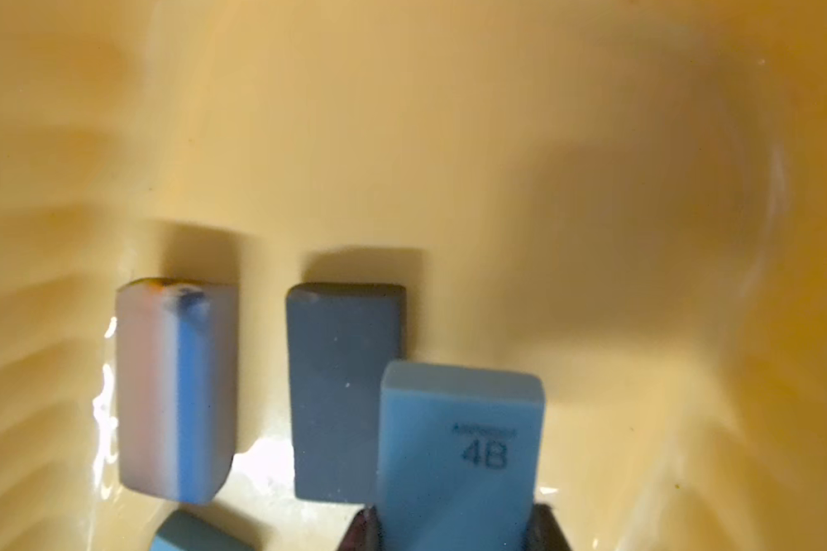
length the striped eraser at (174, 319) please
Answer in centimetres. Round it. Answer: 5
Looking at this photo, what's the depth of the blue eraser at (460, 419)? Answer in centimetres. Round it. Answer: 8
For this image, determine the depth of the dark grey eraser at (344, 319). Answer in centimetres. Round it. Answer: 12
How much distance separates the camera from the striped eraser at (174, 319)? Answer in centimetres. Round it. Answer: 11
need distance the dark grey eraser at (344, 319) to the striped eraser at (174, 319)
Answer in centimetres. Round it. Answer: 3
